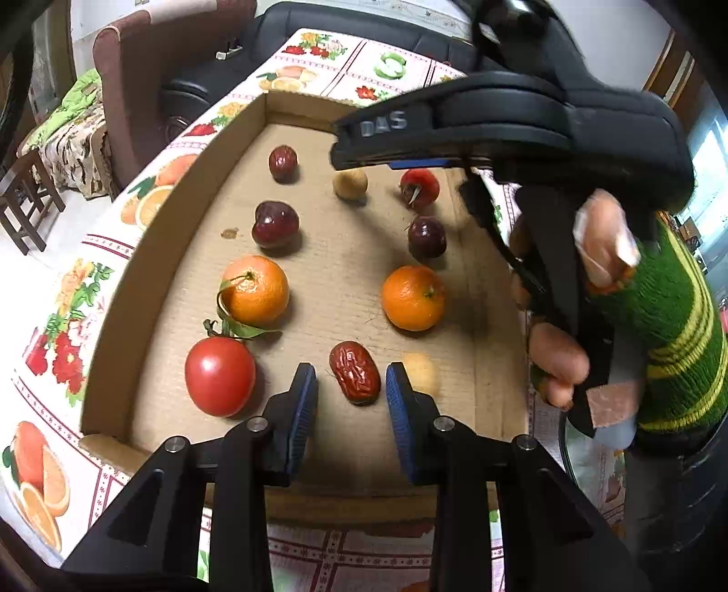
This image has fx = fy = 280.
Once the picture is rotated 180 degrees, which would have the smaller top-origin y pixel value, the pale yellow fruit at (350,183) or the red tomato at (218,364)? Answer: the red tomato
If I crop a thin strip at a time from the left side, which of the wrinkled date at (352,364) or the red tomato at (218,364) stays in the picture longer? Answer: the wrinkled date
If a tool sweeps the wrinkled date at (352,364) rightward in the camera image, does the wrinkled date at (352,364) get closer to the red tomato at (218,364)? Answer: no
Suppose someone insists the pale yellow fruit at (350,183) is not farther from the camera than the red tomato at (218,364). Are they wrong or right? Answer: wrong
